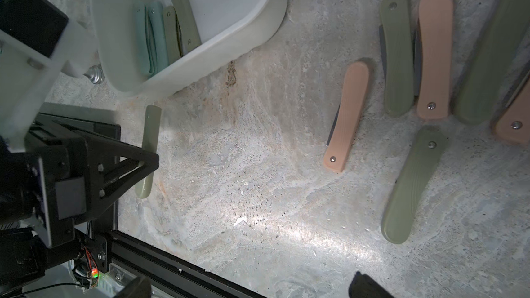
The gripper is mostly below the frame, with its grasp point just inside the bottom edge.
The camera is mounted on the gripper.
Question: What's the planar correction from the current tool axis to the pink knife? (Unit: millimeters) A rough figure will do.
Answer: right 98 mm / up 36 mm

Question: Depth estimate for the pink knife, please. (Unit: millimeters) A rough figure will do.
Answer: 207 mm

